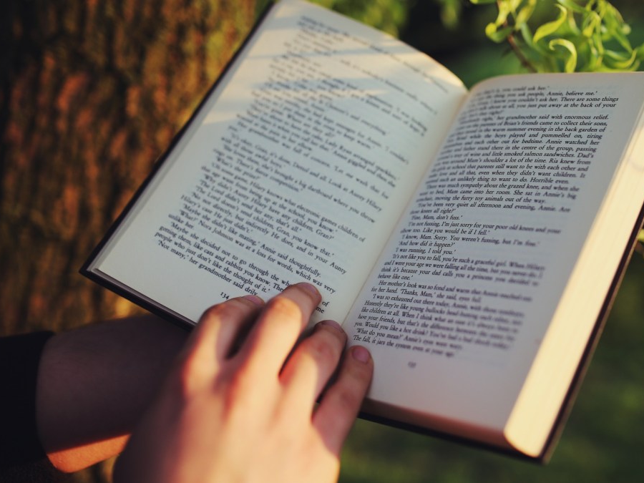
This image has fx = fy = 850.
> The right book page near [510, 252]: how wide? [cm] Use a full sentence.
To fit around the right book page near [510, 252], the fingers should spread 11 cm.
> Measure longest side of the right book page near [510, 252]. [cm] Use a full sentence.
End to end, the right book page near [510, 252] spans about 20 cm.
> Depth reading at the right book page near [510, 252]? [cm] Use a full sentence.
From the viewpoint of this photo, the right book page near [510, 252] is 43 cm away.
